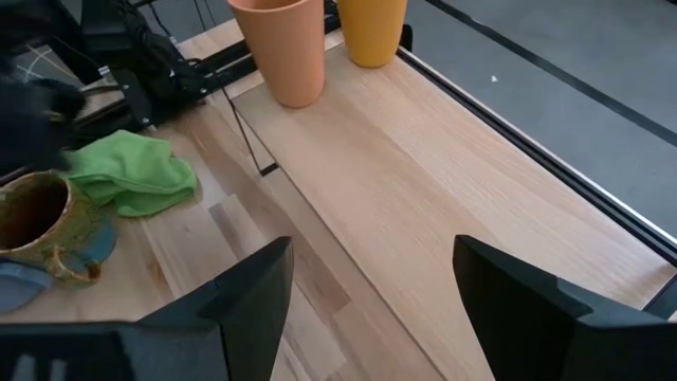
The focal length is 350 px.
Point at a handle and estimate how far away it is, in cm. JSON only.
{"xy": [78, 279], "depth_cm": 38.9}
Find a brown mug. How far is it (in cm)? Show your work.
Position in the image: (57, 233)
Edges: (36, 267), (71, 182)
Span in pixels = sqrt((71 - 36)^2 + (267 - 182)^2) = 92 px
True span ≈ 10.3 cm
Depth = focal length * true span / span in pixels = 350 * 10.3 / 92 = 39.2 cm
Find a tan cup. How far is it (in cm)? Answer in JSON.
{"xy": [280, 24], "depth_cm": 29.1}
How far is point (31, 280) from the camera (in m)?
0.406
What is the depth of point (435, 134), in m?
0.362
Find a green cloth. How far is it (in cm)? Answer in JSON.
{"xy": [128, 173], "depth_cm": 50.7}
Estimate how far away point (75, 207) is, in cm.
39.7
